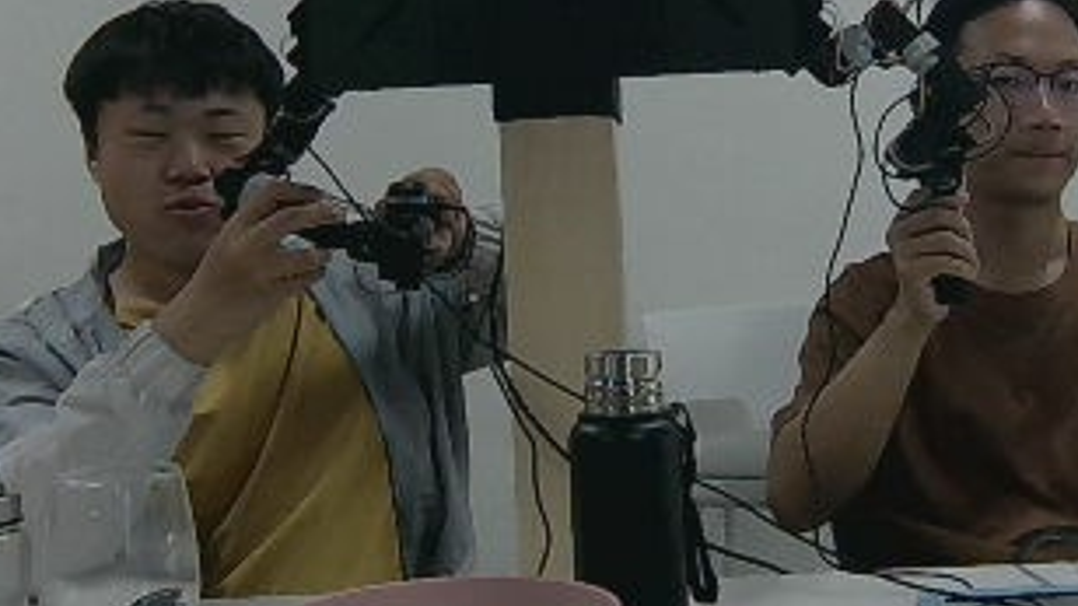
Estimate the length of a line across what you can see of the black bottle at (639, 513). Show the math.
Real size ~ 7.2 cm
Edges: (572, 513), (687, 513)
Size in pixels = 687 - 572 = 115 px
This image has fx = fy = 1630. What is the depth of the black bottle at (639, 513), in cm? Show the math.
Depth = focal length * real size / size in pixels = 1630 * 7.2 / 115 = 102.1 cm
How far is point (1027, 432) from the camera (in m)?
1.698
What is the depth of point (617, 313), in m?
1.319
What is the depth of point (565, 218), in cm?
132.2
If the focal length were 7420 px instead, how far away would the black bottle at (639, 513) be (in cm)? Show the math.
Depth = focal length * real size / size in pixels = 7420 * 7.2 / 115 = 464.6 cm
